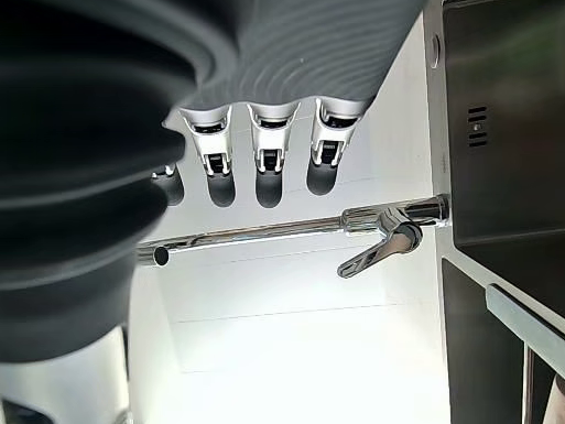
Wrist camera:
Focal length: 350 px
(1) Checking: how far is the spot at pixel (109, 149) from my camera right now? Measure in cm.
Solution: I'd estimate 5.5 cm.
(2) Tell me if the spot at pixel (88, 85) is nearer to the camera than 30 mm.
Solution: No.
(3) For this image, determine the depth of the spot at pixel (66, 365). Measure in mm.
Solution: I'd say 62 mm.
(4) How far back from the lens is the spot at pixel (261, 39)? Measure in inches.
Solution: 3.0 in from the camera.
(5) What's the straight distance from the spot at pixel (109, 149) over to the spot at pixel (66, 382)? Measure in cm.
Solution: roughly 4.6 cm
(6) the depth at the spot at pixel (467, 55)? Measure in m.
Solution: About 0.436 m from the camera.
